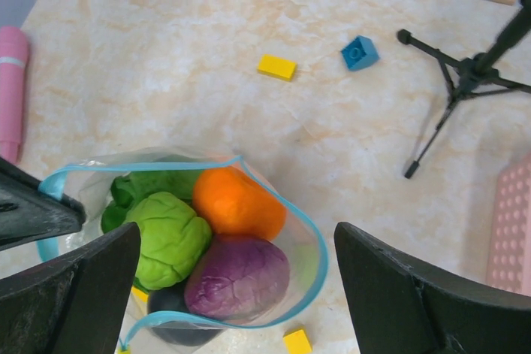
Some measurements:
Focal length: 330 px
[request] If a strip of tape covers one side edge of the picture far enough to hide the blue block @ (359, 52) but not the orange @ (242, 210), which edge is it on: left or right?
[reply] right
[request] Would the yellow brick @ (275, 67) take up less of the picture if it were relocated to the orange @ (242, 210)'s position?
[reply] no
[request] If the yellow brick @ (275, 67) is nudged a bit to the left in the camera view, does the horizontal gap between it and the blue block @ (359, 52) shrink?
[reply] no
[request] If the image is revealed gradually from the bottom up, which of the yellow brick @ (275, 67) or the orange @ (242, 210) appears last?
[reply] the yellow brick
